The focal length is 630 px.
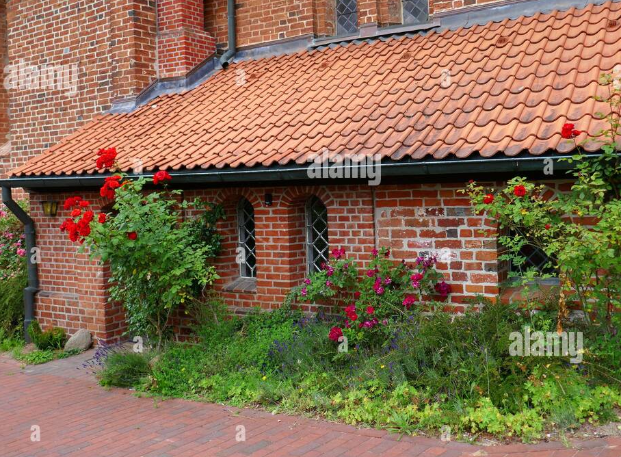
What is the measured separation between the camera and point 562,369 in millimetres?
5159

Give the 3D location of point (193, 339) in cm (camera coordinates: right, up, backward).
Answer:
(-147, -140, -817)

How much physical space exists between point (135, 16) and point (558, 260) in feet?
25.0

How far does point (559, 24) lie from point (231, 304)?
5.17m

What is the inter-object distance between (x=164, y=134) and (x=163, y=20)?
2.58 m

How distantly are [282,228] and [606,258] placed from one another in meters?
3.74

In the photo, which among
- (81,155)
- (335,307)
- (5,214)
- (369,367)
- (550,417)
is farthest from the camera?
(5,214)

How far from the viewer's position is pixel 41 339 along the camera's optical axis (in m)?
9.09

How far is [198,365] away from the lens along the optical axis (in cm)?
697

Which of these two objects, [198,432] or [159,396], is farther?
[159,396]

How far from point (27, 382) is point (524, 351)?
581 centimetres

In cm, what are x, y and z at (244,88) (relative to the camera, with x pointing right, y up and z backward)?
(-95, 202, -910)

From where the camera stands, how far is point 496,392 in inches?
202

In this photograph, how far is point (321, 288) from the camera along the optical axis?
6.81m

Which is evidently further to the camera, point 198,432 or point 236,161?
point 236,161

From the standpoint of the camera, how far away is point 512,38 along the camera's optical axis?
7133mm

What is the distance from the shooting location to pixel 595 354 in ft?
16.9

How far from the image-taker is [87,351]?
891cm

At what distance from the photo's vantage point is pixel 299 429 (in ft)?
17.6

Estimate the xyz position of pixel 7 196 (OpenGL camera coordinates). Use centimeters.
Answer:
(-447, 49, -958)

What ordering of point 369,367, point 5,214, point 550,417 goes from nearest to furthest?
point 550,417, point 369,367, point 5,214

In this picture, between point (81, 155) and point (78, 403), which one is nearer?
point (78, 403)

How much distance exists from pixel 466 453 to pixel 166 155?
507 centimetres
